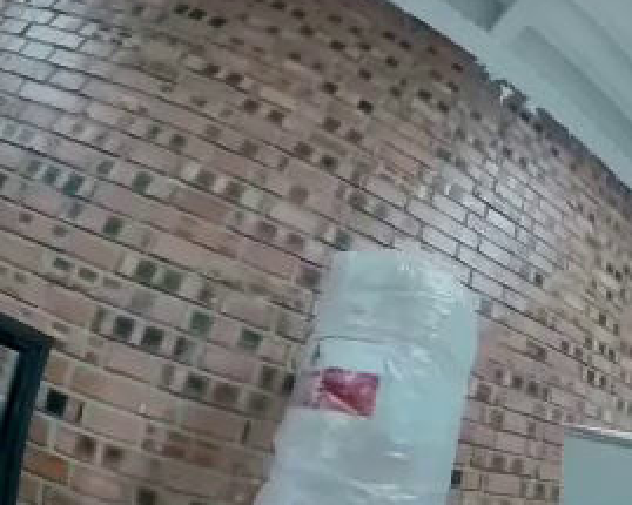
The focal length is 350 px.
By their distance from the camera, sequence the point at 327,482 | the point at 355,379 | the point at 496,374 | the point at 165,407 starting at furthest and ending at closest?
the point at 496,374
the point at 165,407
the point at 355,379
the point at 327,482

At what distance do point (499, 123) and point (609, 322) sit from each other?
82.9 cm

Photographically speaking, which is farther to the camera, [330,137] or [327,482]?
[330,137]

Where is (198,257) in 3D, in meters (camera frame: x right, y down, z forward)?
(-0.244, 0.003, 0.818)

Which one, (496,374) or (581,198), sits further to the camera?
(581,198)

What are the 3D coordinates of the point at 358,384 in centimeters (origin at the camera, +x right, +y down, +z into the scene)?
(4.2, 15.2, 40.9)

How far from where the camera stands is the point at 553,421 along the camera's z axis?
2.504 ft

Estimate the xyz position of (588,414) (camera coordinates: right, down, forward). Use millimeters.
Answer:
(814, 472, 787)

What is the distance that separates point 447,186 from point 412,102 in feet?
0.99

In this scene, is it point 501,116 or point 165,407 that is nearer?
point 165,407

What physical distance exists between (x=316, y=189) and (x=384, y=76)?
1.555 feet

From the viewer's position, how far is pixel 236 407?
27.76 inches

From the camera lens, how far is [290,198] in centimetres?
90.4

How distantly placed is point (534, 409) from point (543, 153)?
3.116ft

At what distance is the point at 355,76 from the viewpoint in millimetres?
1100

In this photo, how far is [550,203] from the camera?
3.558ft

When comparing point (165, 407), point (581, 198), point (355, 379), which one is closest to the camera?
point (355, 379)

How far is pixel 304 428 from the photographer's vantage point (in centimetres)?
41.1

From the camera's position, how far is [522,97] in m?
1.27

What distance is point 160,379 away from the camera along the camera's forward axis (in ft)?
2.33

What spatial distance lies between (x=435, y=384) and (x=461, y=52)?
131.9 centimetres

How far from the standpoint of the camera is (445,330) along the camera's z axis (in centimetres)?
43.4

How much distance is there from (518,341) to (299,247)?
624mm
